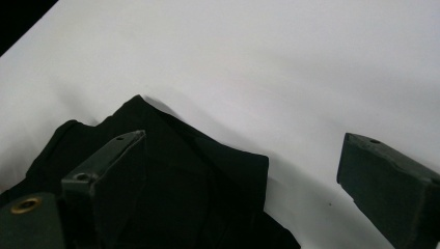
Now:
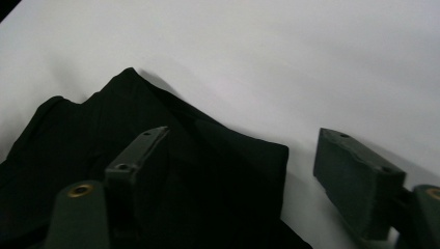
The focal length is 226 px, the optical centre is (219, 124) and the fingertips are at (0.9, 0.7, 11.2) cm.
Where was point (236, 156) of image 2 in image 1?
[230, 167]
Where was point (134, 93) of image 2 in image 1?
[143, 117]
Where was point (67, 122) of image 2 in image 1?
[81, 144]
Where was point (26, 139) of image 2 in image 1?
[45, 157]
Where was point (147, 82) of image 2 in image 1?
[153, 107]
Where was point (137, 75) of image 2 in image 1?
[144, 101]
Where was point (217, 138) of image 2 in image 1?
[215, 152]
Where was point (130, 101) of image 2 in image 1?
[138, 123]
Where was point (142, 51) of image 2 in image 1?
[146, 80]
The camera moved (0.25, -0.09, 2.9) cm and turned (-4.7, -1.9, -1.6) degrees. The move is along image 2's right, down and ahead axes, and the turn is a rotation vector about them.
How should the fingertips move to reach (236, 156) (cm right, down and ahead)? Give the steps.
Same point in image 1: (230, 167)
Lens distortion: small
With the camera's turn undone = (230, 167) rotated by (4.7, 1.9, 1.6) degrees = (236, 149)
Disparity in y = 149 - 156 = -7 px, too small to triangulate
Depth ~ 10.4 cm
Right of the camera = (x - centre x) * depth / focal length = (236 - 219) * 10.4 / 226 = 0.8 cm
Down from the camera = (y - centre y) * depth / focal length = (156 - 124) * 10.4 / 226 = 1.5 cm
Offset = (right, down, depth) - fingertips = (0.8, 1.5, 10.4) - (0.9, 0.7, 11.2) = (-0.1, 0.8, -0.8) cm
Between the fingers? yes
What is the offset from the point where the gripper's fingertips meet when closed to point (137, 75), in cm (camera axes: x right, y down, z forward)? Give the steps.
Same point in image 1: (144, 101)
Lens distortion: small
With the camera's turn undone = (144, 101) rotated by (4.7, 1.9, 1.6) degrees = (152, 80)
Disparity in x = 152 - 137 = 15 px
Pixels from centre = 152 - 219 = -67 px
Depth = (focal length * move right - pixels from centre * move ahead) / disparity = (226 * 0.25 - (-67) * 2.9) / 15 = (56.5 - (-194.3)) / 15 = 250.8 / 15 = 16.7 cm
Right of the camera = (x - centre x) * depth / focal length = (137 - 219) * 16.7 / 226 = -6.1 cm
Down from the camera = (y - centre y) * depth / focal length = (75 - 124) * 16.7 / 226 = -3.6 cm
Offset = (right, down, depth) - fingertips = (-6.1, -3.6, 16.7) - (0.9, 0.7, 11.2) = (-7.0, -4.3, 5.5) cm
Between the fingers? no
